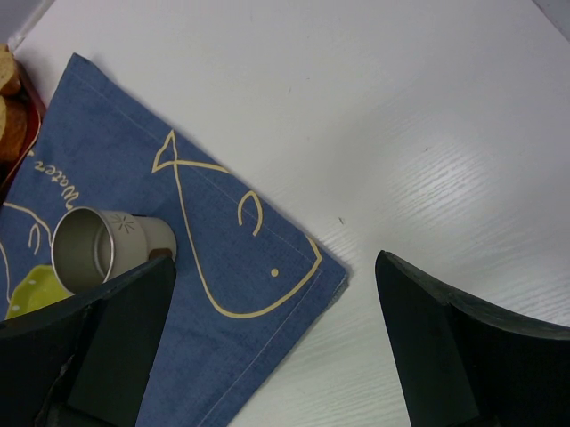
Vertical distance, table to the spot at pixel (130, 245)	64 mm.
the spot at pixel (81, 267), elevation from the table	59 mm.
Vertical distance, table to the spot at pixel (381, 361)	0 mm.
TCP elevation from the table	142 mm.
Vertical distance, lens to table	277 mm.
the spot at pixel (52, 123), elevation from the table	15 mm.
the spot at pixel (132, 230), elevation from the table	58 mm.
